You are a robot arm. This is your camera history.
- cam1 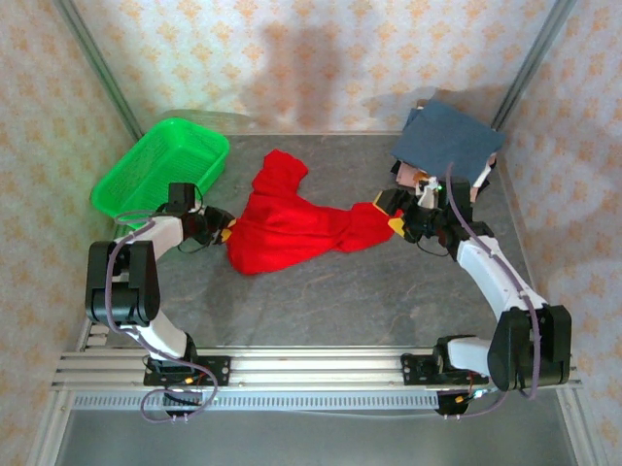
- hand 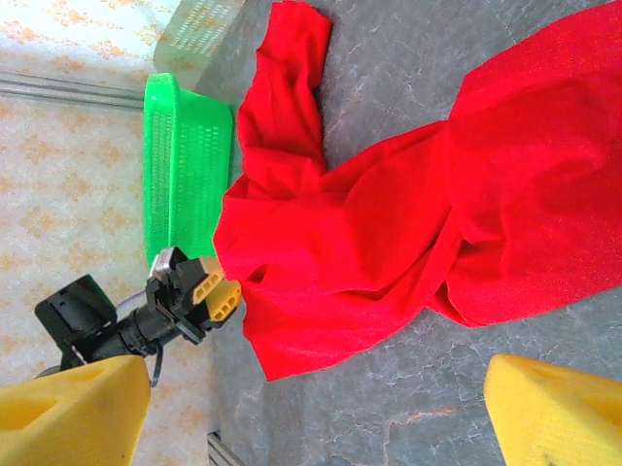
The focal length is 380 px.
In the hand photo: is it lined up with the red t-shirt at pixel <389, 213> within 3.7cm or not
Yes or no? no
